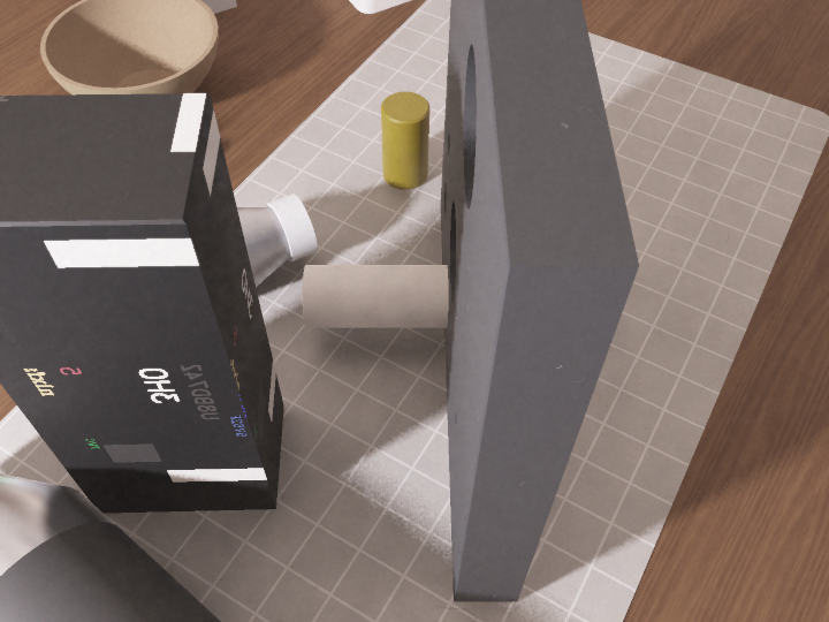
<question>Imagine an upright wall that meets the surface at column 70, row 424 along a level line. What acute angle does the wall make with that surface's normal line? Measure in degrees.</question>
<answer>About 90 deg.</answer>
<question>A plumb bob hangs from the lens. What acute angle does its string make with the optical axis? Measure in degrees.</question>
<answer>About 36 deg.</answer>
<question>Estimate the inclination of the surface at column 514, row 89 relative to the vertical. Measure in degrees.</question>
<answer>About 90 deg.</answer>
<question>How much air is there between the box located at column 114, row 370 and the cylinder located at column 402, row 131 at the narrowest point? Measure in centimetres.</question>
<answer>About 14.3 centimetres.</answer>
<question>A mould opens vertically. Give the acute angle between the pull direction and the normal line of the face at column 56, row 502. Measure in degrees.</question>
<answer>About 47 deg.</answer>
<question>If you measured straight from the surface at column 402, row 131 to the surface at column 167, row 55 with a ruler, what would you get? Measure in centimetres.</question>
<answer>About 18.0 centimetres.</answer>
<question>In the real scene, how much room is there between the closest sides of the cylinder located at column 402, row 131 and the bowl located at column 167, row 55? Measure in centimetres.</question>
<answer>About 10.6 centimetres.</answer>
